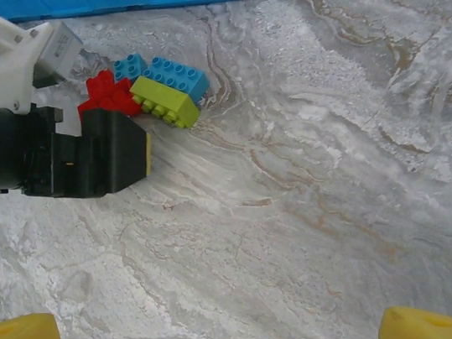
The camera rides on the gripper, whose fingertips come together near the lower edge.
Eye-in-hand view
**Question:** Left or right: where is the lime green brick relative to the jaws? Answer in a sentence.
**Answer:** The lime green brick lies to the gripper's left.

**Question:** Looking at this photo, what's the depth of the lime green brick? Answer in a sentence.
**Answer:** The estimated depth of the lime green brick from the camera is 30.0 cm.

